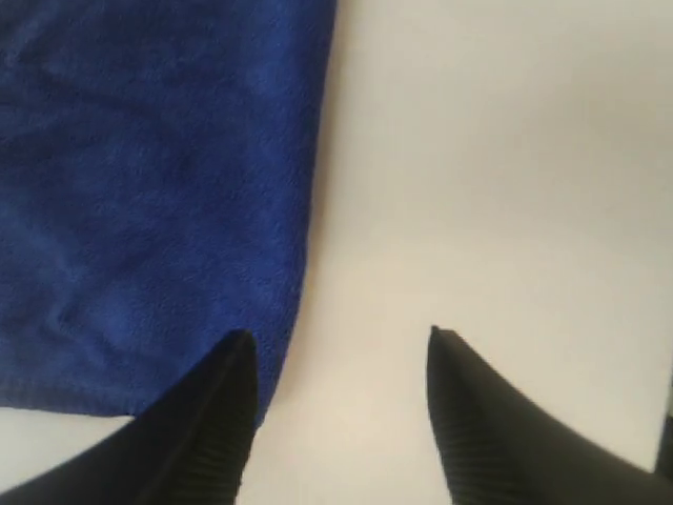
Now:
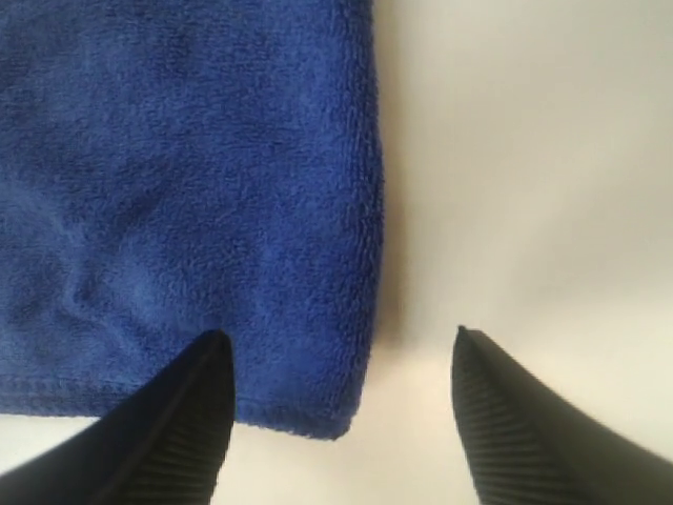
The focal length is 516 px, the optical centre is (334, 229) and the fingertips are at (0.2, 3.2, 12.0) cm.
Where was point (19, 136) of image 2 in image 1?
[47, 196]
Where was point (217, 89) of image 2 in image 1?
[203, 196]
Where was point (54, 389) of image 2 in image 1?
[25, 387]
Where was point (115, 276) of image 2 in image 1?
[96, 307]
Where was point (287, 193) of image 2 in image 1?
[239, 269]
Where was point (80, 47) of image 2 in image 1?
[109, 146]
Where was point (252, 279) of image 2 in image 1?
[204, 324]
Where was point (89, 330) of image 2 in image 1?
[64, 345]
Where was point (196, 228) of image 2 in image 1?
[169, 283]
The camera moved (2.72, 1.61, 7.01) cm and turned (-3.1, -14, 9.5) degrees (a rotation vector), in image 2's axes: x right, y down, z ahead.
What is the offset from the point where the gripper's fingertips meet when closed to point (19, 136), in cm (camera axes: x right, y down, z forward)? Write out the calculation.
Match in image 1: (47, 196)
Lens distortion: small
With the camera's turn undone = (47, 196) rotated by (3.1, 14, -9.5) degrees = (191, 206)
Disparity in x = 191 - 19 = 172 px
Pixels from centre = 191 - 334 = -143 px
Depth = (focal length * move right - pixels from centre * move ahead) / disparity = (516 * 2.72 - (-143) * 7.01) / 172 = (1403.52 - (-1002.43)) / 172 = 2405.95 / 172 = 14.0 cm
Right of the camera = (x - centre x) * depth / focal length = (19 - 334) * 14.0 / 516 = -8.5 cm
Down from the camera = (y - centre y) * depth / focal length = (136 - 229) * 14.0 / 516 = -2.5 cm
From the fingertips = (right, down, depth) - fingertips = (-8.5, -2.5, 14.0) - (0.2, 3.2, 12.0) = (-8.7, -5.7, 2.0) cm
Between the fingers? no
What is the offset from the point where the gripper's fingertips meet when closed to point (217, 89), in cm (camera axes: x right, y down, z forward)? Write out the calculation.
Match in image 1: (203, 196)
Lens distortion: small
With the camera's turn undone = (203, 196) rotated by (3.1, 14, -9.5) degrees = (325, 181)
Disparity in x = 325 - 217 = 108 px
Pixels from centre = 325 - 334 = -9 px
Depth = (focal length * move right - pixels from centre * move ahead) / disparity = (516 * 2.72 - (-9) * 7.01) / 108 = (1403.52 - (-63.09)) / 108 = 1466.61 / 108 = 13.6 cm
Right of the camera = (x - centre x) * depth / focal length = (217 - 334) * 13.6 / 516 = -3.1 cm
Down from the camera = (y - centre y) * depth / focal length = (89 - 229) * 13.6 / 516 = -3.7 cm
From the fingertips = (right, down, depth) - fingertips = (-3.1, -3.7, 13.6) - (0.2, 3.2, 12.0) = (-3.3, -6.9, 1.6) cm
Between the fingers? no
